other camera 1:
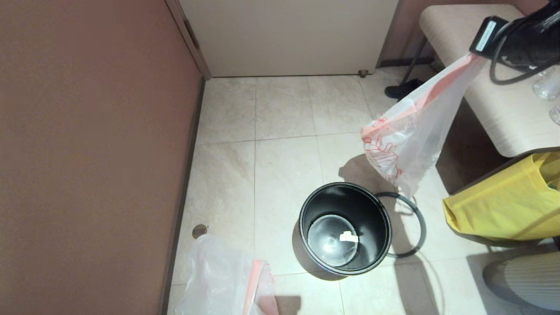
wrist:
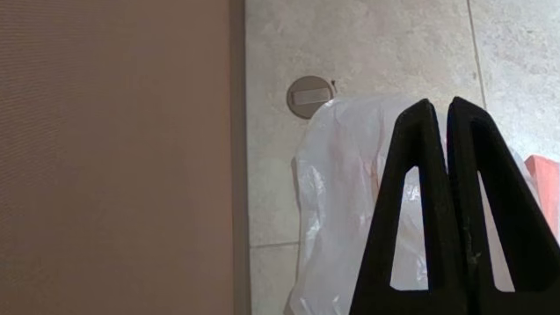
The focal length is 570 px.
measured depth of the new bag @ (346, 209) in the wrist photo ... 63.1 cm
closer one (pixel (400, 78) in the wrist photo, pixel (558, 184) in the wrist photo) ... Pixel (558, 184) in the wrist photo
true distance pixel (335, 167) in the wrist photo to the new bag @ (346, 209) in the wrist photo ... 4.9 cm
